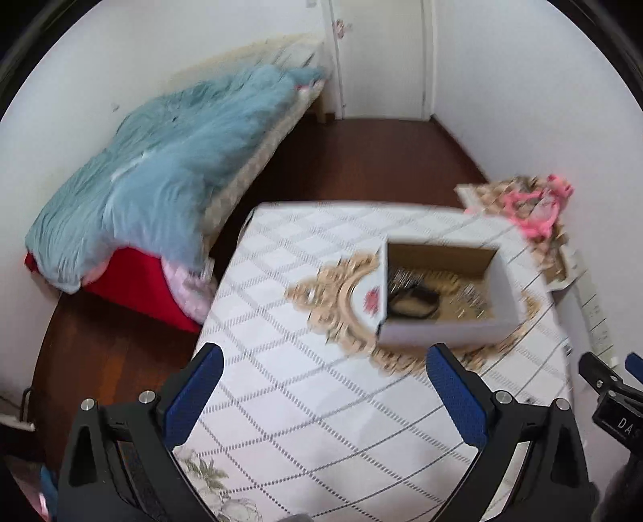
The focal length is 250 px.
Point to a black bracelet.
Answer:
(414, 301)

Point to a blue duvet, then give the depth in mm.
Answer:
(161, 177), 397 mm

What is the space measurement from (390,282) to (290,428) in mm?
240

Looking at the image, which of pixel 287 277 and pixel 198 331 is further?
pixel 198 331

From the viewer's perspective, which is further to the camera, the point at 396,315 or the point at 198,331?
the point at 198,331

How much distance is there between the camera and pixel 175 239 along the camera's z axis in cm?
40.5

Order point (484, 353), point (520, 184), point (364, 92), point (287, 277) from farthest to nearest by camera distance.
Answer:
point (364, 92) → point (520, 184) → point (287, 277) → point (484, 353)

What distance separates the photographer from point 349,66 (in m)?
1.648

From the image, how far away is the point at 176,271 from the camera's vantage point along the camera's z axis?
0.463 metres

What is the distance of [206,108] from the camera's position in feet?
3.709

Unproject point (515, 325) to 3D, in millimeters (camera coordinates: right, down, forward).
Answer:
(229, 64, 224)

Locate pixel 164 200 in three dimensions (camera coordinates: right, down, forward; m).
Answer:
(-0.304, -0.138, 0.390)

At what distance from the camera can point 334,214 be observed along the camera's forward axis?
468 mm

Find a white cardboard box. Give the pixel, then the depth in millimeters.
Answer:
(442, 333), 252 millimeters

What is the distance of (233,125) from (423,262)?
0.677m

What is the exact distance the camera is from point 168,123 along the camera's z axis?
1238mm

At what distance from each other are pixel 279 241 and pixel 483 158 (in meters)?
1.427

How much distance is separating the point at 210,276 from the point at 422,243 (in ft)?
1.407

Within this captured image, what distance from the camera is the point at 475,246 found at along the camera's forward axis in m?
0.296

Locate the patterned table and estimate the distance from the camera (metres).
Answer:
(314, 402), 0.265 metres

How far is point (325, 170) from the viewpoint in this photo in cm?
144.6
